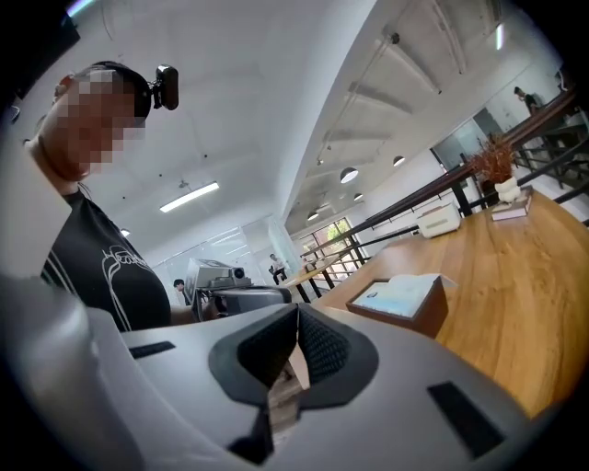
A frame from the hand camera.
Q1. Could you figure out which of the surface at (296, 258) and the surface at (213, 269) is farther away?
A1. surface at (296, 258)

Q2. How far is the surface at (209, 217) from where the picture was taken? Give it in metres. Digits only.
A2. 3.37

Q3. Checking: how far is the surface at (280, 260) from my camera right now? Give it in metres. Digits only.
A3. 3.86

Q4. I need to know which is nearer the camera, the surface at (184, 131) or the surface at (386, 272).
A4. surface at (386, 272)

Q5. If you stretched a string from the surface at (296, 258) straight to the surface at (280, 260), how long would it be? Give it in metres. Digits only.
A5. 0.58

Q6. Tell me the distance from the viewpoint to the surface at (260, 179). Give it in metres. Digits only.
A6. 3.78

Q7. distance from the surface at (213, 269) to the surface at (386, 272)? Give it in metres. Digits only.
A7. 0.68

